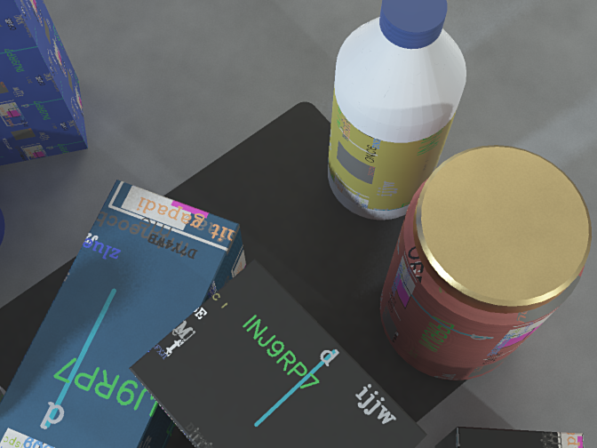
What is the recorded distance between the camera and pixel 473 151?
1.251ft

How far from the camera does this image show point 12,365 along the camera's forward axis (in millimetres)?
488

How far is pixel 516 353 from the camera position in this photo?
0.492 metres

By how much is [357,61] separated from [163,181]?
0.589 ft

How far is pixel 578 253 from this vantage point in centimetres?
36.2

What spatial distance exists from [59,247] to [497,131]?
0.296m

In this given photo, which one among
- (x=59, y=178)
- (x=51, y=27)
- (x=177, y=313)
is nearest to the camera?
(x=177, y=313)

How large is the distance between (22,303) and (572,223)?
1.064 feet

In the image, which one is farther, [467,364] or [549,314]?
[467,364]

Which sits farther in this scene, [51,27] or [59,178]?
[59,178]

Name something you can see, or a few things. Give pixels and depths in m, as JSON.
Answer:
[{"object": "jar", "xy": [482, 260], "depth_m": 0.361}, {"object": "bottle", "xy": [393, 107], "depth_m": 0.407}]

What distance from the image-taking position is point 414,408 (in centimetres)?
47.9

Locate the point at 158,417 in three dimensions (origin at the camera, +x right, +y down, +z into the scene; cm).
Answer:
(-7.2, 10.0, 42.4)

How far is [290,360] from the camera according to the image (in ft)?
1.058

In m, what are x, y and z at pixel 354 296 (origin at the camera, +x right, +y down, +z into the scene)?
(0.035, 0.044, 0.505)

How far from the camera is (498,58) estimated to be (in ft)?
1.877

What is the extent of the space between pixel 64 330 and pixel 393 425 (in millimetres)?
196

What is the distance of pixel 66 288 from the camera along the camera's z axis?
43.6 centimetres
